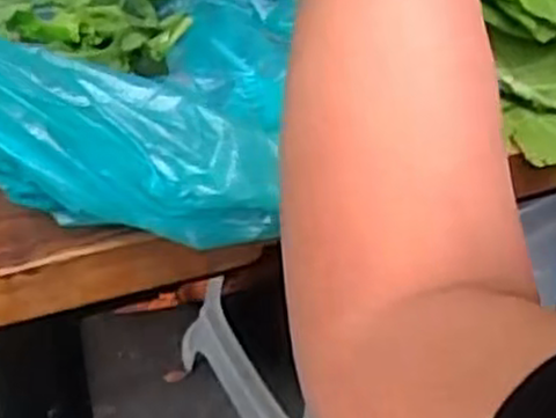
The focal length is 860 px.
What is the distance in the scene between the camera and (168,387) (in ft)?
3.842

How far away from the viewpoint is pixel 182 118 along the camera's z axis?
361 mm

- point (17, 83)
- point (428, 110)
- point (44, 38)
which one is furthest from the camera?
point (44, 38)

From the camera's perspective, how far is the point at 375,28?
255 mm

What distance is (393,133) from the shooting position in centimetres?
24.6

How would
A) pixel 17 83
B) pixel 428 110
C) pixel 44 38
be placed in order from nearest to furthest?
pixel 428 110
pixel 17 83
pixel 44 38

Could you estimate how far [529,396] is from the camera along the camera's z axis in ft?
0.591

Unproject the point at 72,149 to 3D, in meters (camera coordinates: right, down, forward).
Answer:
(-0.081, -0.023, 0.333)

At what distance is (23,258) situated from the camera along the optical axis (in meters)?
0.381

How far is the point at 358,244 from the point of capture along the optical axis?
237 mm

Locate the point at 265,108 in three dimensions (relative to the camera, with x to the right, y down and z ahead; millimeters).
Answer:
(-6, -53, 452)

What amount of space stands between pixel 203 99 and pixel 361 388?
267 millimetres

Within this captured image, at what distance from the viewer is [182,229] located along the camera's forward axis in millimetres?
355

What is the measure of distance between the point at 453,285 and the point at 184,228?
0.149m

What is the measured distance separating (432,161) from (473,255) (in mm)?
28

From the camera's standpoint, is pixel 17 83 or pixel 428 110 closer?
pixel 428 110

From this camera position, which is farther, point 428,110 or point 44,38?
point 44,38

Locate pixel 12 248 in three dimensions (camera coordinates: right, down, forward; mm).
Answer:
(-120, 18, 383)

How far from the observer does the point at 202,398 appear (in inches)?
46.89

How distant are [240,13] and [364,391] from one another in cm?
34.5

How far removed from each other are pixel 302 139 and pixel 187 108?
122 mm

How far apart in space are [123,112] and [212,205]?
0.177 feet
